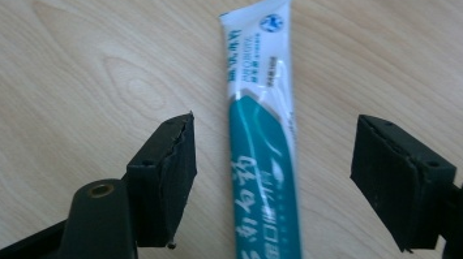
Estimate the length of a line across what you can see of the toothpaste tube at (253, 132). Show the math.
True size ≈ 3.2 cm
Endpoints: (229, 134), (295, 131)
Apparent size = √((295 - 229)² + (134 - 131)²) = 66 px
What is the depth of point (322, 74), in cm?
18.0
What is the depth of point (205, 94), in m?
0.164
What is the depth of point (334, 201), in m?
0.154
